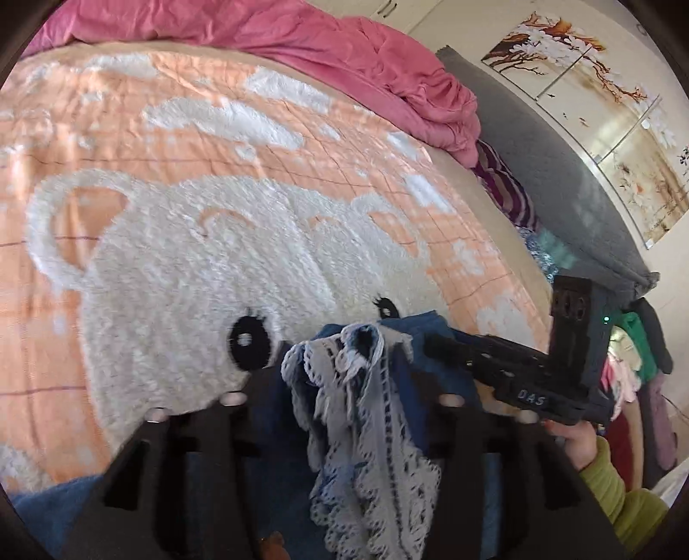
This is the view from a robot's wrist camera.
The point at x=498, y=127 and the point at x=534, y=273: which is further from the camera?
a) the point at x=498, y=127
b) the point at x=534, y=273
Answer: a
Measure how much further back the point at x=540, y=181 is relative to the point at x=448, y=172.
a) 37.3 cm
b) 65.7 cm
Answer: a
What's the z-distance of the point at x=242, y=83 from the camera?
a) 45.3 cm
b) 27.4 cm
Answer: b
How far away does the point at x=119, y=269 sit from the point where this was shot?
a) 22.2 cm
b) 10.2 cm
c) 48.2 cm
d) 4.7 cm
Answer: b
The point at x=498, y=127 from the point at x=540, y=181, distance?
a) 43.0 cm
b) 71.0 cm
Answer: a
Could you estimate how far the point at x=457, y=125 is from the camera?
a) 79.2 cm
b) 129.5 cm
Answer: a
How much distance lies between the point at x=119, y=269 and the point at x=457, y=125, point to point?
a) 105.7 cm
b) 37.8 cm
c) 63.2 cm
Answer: a
